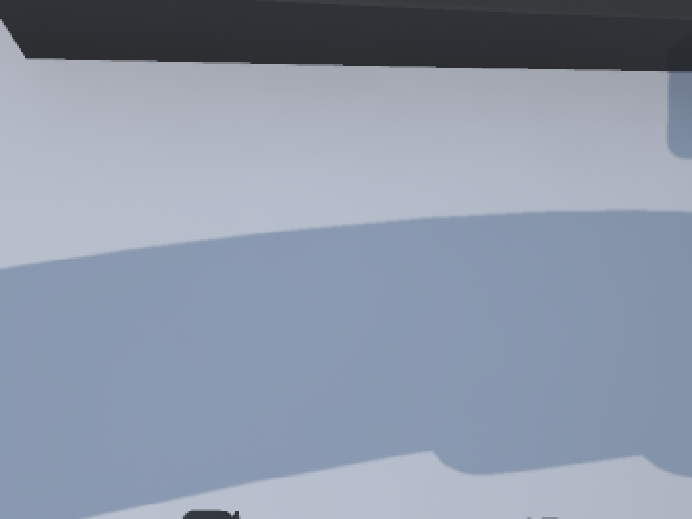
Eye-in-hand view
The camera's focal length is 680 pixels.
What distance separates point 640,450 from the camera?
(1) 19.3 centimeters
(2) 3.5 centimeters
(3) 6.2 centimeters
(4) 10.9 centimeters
(1)
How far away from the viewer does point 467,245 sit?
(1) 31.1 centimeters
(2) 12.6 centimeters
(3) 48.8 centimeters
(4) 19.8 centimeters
(4)
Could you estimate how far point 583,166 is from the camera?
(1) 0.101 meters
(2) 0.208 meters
(2)
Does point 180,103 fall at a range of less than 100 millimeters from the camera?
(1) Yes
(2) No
(2)
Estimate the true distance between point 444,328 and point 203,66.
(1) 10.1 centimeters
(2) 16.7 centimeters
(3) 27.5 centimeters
(1)
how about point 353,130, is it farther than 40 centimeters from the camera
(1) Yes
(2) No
(2)
